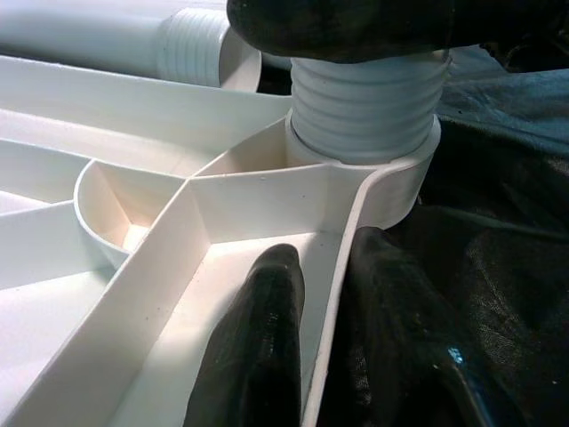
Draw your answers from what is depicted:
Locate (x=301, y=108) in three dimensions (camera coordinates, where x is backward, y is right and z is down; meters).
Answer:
(-0.106, 0.003, -0.031)

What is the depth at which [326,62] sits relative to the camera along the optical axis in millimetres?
86

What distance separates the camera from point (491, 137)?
157 millimetres

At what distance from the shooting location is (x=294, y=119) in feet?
0.38

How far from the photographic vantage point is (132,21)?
0.512ft

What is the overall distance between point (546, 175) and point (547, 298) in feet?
0.21

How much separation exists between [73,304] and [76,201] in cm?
3.7

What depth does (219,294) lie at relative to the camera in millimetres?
120

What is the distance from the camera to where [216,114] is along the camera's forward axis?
149 millimetres

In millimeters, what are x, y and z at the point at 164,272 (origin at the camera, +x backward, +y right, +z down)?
(-112, -39, 18)

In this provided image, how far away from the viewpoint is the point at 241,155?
136mm

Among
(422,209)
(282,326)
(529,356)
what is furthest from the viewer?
(422,209)

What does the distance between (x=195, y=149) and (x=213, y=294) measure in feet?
0.23

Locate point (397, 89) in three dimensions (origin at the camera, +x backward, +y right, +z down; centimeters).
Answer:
(-9.0, 2.6, -3.1)

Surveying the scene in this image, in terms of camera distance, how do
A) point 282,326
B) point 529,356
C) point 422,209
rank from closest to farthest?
point 282,326 < point 529,356 < point 422,209

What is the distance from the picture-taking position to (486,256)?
11.3 centimetres

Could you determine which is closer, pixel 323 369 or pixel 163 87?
pixel 323 369

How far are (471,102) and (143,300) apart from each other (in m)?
0.17

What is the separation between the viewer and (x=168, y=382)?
0.10 metres

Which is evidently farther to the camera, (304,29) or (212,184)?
(212,184)

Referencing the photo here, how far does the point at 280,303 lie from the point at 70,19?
17.7 cm

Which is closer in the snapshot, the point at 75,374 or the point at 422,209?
the point at 75,374

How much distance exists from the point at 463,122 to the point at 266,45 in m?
0.12
